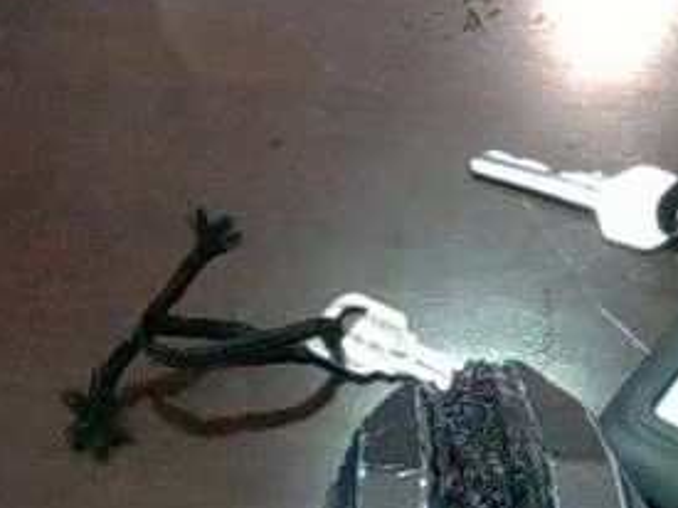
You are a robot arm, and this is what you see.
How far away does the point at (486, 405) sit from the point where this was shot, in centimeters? about 9.5 centimeters
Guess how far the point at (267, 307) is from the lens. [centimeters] about 23.0 centimeters
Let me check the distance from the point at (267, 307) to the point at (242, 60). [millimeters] about 93 millimeters
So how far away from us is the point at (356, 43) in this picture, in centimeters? about 28.9 centimeters
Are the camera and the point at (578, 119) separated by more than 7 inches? yes
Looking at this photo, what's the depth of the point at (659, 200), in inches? about 8.9 inches
